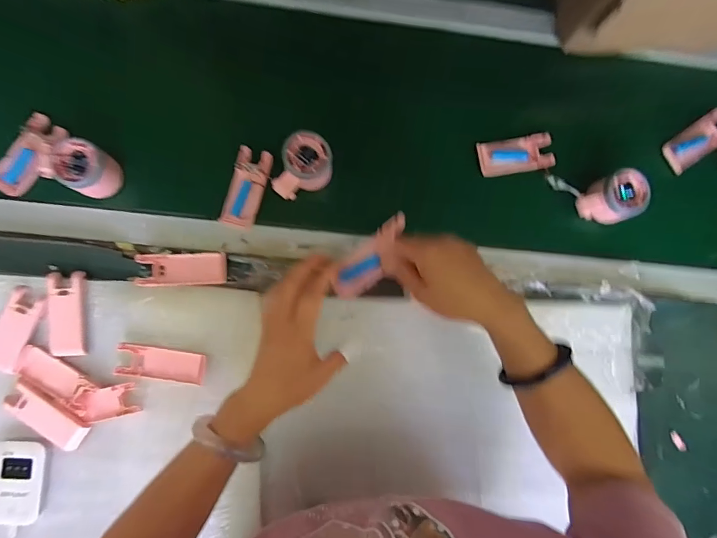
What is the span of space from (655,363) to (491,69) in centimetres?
48.9

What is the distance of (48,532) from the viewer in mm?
480

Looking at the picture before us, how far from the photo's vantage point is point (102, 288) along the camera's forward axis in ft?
1.673

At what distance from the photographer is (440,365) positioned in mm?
541

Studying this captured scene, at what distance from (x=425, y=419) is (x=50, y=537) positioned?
48.8 cm

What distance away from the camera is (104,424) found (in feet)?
1.617

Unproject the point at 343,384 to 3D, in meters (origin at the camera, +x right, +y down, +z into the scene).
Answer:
(-0.020, 0.158, 0.543)

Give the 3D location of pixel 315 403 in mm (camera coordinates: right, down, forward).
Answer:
(-58, 182, 537)

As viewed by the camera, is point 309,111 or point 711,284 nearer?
point 711,284

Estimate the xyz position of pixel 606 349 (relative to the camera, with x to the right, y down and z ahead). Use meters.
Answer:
(0.332, 0.109, 0.536)

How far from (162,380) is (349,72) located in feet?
1.884

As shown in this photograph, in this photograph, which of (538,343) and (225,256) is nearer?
(538,343)

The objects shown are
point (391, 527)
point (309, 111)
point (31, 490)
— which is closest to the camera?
point (391, 527)

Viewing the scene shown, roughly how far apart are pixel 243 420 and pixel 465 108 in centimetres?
57.5

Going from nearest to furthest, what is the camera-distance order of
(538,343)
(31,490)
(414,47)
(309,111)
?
(538,343) → (31,490) → (414,47) → (309,111)

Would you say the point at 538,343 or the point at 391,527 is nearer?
the point at 391,527

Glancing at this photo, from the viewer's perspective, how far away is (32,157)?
530 mm

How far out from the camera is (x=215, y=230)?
21.02 inches

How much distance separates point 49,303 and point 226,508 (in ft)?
1.102

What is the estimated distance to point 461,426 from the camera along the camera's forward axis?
0.529 meters

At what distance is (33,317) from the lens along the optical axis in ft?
1.633

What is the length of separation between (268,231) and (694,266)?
64.4cm

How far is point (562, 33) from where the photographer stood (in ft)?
1.910
